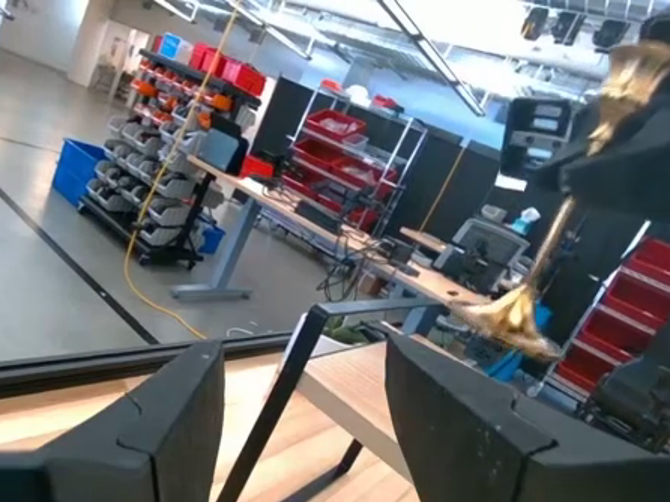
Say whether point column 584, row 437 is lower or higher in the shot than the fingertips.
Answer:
Lower
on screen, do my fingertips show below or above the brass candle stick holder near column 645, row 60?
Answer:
Below
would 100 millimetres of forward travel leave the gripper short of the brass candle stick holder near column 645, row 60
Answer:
Yes
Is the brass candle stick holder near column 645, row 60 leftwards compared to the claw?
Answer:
No
